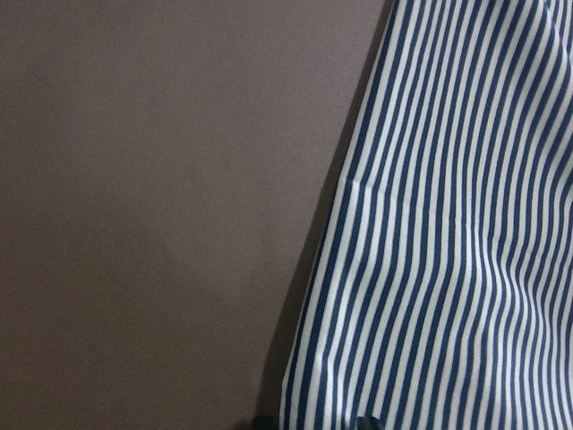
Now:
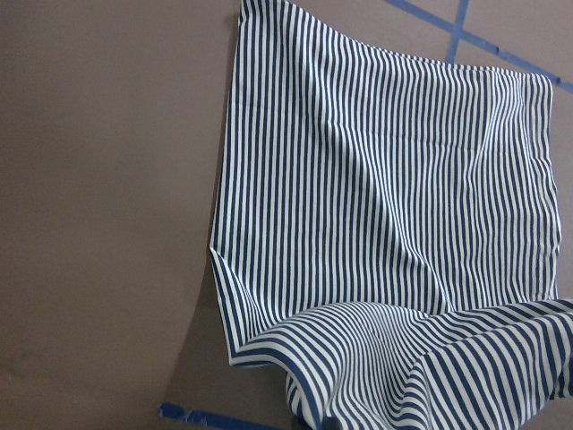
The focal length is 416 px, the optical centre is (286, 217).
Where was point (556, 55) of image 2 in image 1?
out of view
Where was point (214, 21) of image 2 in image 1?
out of view
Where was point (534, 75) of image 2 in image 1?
out of view
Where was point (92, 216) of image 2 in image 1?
out of view
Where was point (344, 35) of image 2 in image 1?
out of view
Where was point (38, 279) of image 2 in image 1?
out of view
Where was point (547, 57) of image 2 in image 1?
out of view
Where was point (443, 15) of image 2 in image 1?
out of view
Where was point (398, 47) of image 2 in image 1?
out of view
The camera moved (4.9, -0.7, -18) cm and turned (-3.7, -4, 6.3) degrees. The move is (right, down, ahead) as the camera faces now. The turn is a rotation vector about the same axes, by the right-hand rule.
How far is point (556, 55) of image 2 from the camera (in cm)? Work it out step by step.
In image 1: out of view, so can't triangulate
Estimated depth ≈ 43.6 cm
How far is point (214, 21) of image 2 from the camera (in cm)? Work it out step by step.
In image 1: out of view, so can't triangulate
Estimated depth ≈ 35.0 cm
